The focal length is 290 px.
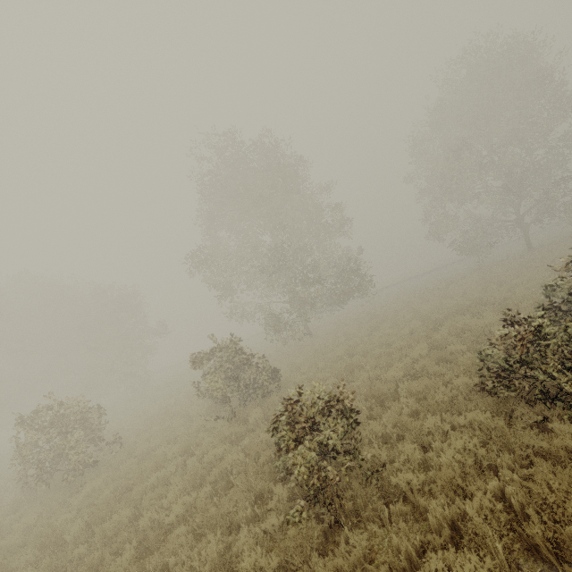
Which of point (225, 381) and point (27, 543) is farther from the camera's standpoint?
point (225, 381)

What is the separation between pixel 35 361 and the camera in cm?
3042

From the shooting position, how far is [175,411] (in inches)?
623

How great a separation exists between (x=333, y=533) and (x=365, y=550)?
34.9 inches

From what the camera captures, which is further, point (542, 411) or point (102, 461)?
point (102, 461)

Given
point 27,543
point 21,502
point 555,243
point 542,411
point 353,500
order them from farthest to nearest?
point 555,243, point 21,502, point 27,543, point 542,411, point 353,500

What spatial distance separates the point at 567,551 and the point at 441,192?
28933 millimetres

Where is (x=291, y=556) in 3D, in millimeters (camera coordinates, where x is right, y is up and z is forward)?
(94, -4379, 4633)

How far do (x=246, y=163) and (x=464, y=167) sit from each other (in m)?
18.7

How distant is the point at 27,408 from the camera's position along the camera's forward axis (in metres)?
27.8

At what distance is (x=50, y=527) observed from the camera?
741 centimetres

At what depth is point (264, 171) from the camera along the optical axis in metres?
21.9

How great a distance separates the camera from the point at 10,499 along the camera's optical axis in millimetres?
12469

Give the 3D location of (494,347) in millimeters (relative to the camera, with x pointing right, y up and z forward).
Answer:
(4589, -1346, 6289)

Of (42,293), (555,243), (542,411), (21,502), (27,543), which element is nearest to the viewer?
(542,411)

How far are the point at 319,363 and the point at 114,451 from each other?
32.7ft

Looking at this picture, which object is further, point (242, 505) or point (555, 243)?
point (555, 243)

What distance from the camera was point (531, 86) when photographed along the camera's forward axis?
21.1 m

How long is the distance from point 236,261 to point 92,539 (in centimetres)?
1882

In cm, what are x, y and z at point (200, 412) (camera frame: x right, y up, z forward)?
(-408, -605, 1368)
